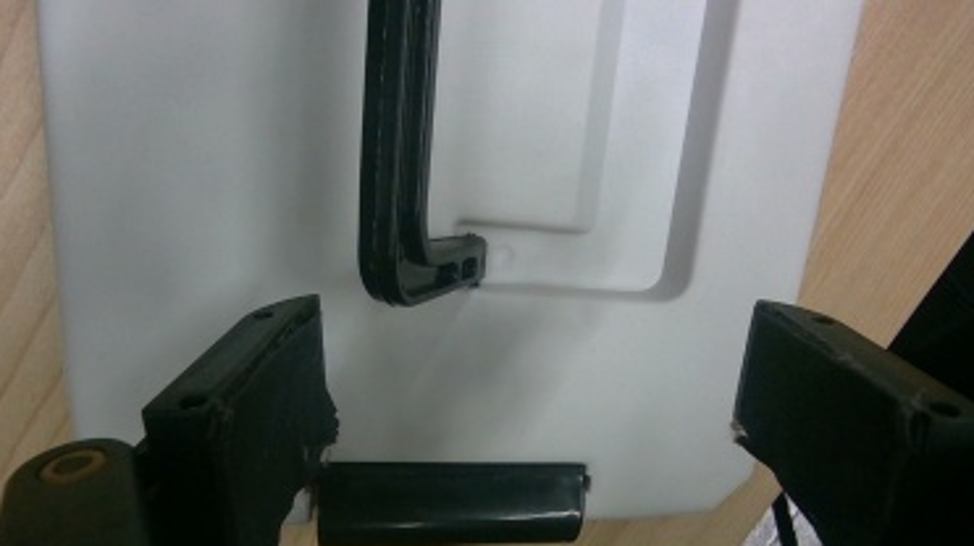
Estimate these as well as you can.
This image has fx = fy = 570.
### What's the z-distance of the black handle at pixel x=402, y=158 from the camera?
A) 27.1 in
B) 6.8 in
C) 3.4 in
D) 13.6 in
C) 3.4 in

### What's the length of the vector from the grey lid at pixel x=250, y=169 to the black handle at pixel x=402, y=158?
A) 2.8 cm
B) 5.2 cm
B) 5.2 cm

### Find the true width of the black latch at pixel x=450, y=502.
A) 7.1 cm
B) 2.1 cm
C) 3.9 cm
B) 2.1 cm

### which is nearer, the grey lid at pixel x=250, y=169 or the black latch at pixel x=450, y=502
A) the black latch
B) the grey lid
B) the grey lid

